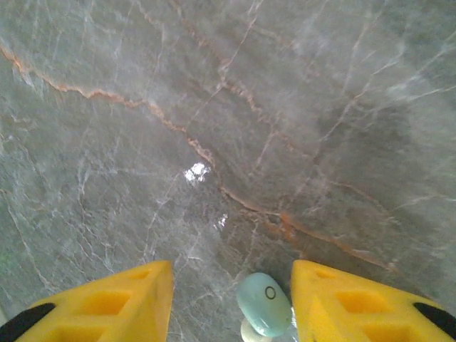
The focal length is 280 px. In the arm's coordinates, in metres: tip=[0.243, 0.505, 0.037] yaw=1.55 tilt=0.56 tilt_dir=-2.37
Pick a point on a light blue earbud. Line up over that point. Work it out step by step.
Light blue earbud: at (263, 303)
Where the gripper would land: (247, 258)
Gap right in the picture ≈ 0.010 m
Gap up in the picture ≈ -0.010 m
Picture right, in the arm's axes = (cos(yaw), sin(yaw)) = (cos(1.55), sin(1.55)) = (0.021, 1.000)
Picture up, in the arm's axes = (-sin(yaw), cos(yaw)) = (-1.000, 0.021)
Move = gap right × picture right + gap up × picture up = 0.010 × (0.021, 1.000) + (-0.010) × (-1.000, 0.021) = (0.010, 0.010) m
Goal = tip + move = (0.243, 0.505) + (0.010, 0.010) = (0.253, 0.515) m
Distance to move = √(0.010² + 0.010²) = 0.014 m
Lined up already (within 0.02 m)? 0.014 < 0.02, so yes
